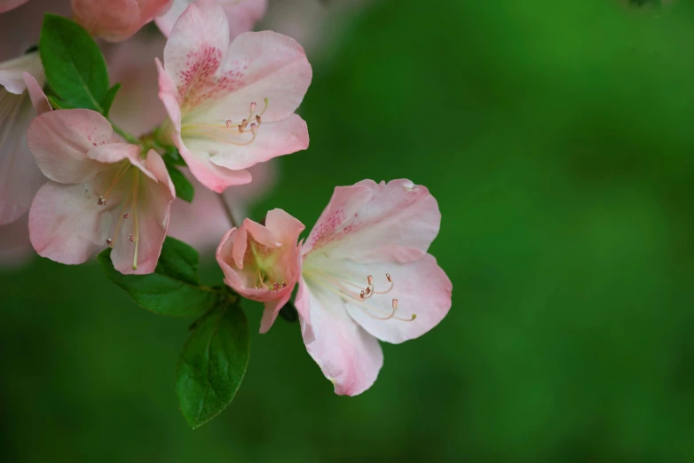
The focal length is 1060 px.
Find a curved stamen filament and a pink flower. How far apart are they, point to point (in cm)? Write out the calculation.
Curved stamen filament: pixel (359, 297), depth ≈ 26.4 cm
Pink flower: pixel (370, 279), depth ≈ 26.0 cm
Offset across the image ≈ 0.5 cm
Depth offset = 26.4 − 26.0 = 0.4 cm
Total distance = √(offset across the image² + depth offset²) = √(0.5² + 0.4²) = 0.6 cm
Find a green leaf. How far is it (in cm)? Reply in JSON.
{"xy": [168, 283], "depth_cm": 25.2}
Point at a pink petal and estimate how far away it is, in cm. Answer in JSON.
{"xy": [376, 220], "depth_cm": 26.0}
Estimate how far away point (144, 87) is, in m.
0.33
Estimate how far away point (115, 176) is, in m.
0.25
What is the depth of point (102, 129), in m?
0.23
